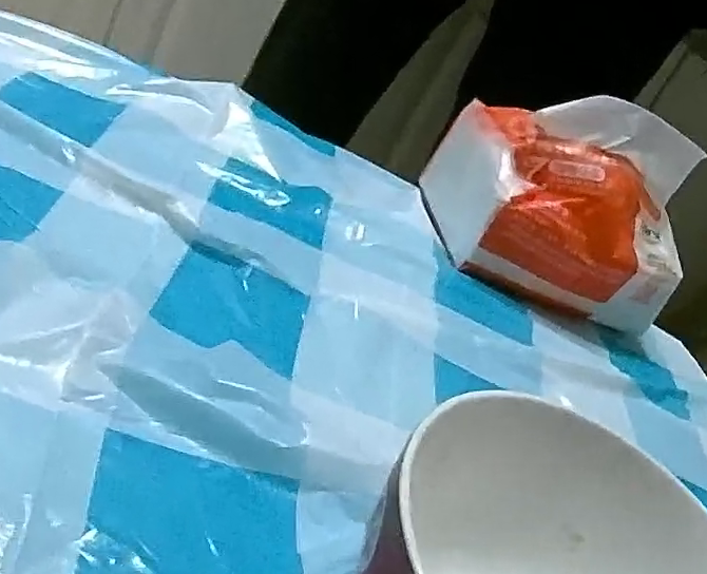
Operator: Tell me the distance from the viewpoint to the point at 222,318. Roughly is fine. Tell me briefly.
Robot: It's about 9in away.
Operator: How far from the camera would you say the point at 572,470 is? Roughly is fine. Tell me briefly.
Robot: Close to 7in.
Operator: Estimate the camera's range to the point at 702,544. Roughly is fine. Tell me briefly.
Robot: 7in.
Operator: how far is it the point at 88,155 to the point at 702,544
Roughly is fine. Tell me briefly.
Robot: Estimated: 9in.
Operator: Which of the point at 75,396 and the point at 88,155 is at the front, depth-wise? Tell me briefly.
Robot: The point at 75,396 is nearer.
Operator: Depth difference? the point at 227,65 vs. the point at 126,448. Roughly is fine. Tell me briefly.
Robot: My estimate is 34in.
